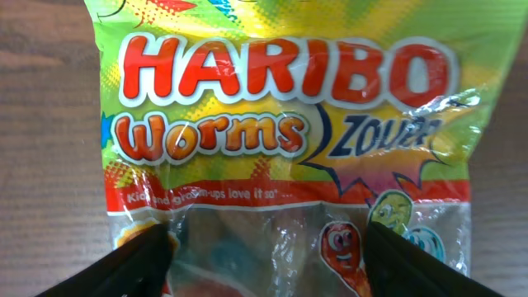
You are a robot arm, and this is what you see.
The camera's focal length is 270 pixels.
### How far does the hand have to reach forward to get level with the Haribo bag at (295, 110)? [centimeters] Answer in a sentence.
The remaining forward travel before the fingers are even with the Haribo bag at (295, 110) is 1.4 cm.

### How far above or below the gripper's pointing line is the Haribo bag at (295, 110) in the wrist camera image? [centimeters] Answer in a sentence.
In gripper coordinates, the vertical delta from the gripper's pointing axis to the Haribo bag at (295, 110) is 4.5 cm up.

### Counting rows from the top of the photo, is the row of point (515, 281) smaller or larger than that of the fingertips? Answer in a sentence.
The row number is larger for point (515, 281).

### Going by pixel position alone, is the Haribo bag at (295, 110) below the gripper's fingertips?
No.

